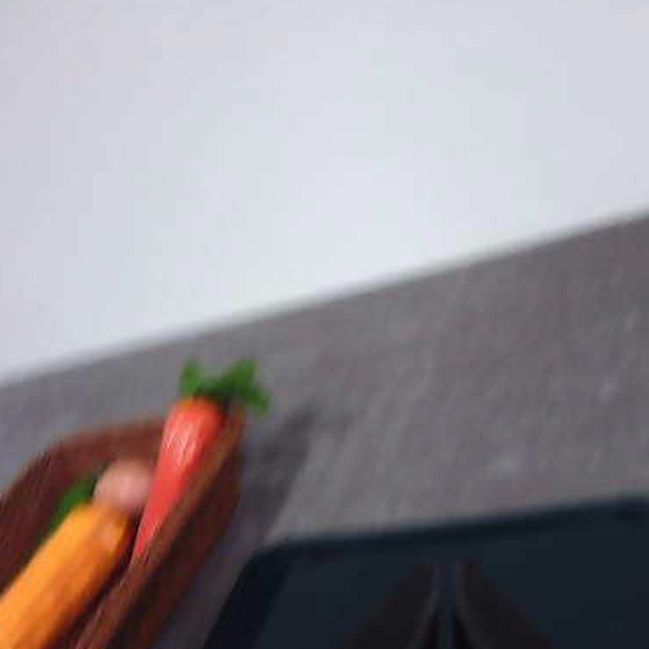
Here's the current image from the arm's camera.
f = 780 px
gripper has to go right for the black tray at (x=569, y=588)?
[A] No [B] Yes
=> B
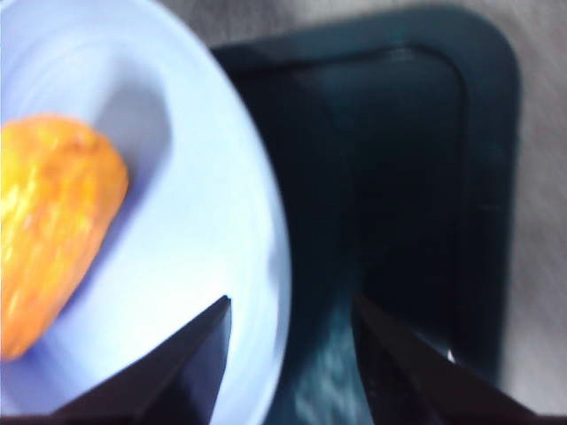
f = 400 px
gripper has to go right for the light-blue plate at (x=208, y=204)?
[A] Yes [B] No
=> B
